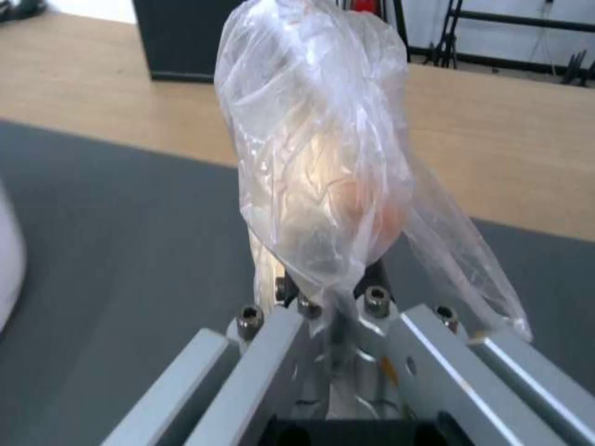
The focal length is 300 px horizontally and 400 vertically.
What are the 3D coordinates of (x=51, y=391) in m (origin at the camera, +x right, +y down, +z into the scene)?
(-0.145, 0.076, 0.179)

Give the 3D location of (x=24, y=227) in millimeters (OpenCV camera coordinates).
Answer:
(-224, 3, 249)

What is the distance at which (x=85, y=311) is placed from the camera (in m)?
0.208

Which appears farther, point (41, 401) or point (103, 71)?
point (103, 71)

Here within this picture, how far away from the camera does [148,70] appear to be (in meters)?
0.401

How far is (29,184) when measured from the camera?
0.278 m

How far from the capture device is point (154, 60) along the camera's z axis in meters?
0.394

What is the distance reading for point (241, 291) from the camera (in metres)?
0.221

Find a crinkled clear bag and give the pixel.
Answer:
(322,167)

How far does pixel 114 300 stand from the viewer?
0.214 m

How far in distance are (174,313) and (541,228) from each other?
311mm

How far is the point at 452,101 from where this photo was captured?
396 mm

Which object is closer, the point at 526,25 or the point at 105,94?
the point at 105,94

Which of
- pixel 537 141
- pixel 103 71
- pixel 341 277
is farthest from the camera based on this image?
pixel 103 71

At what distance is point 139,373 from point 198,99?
26.9 centimetres

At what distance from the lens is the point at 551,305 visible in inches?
8.68

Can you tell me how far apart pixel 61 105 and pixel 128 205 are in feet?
0.622

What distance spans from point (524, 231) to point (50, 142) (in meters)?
0.466
